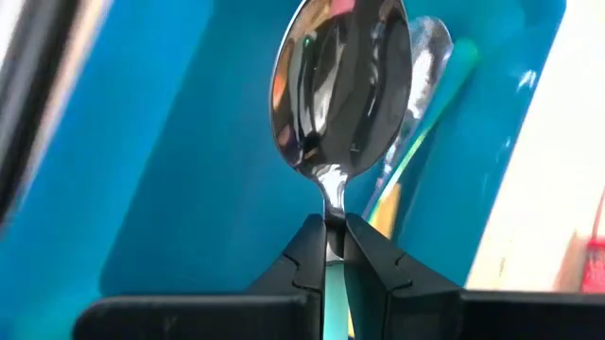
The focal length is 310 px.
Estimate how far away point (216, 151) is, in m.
0.192
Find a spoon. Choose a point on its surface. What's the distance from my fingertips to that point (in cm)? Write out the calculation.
Where the fingertips would meet: pixel (333, 226), depth ≈ 11.0 cm
Spoon: pixel (341, 81), depth ≈ 9.3 cm
Ahead = object depth - fingertip depth = 9.3 - 11.0 = -1.7 cm
Right of the fingertips ≈ 0.1 cm
Down from the fingertips ≈ -4.7 cm
Straight-line distance = sqrt(ahead^2 + right^2 + down^2) = sqrt((-1.7)^2 + 0.1^2 + (-4.7)^2) = 5.0 cm
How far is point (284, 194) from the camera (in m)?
0.193
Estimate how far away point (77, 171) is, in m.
0.167
